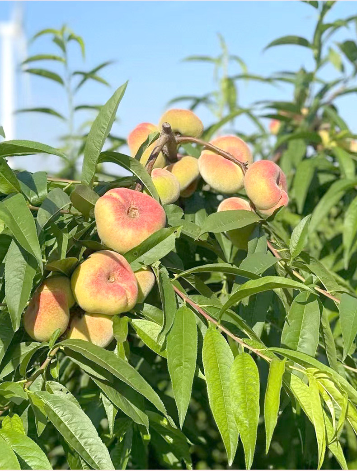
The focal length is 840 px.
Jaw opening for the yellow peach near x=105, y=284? 65 millimetres
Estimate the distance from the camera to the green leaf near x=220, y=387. 740 millimetres
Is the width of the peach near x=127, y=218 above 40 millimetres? yes
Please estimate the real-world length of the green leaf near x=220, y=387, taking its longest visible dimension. 122 millimetres
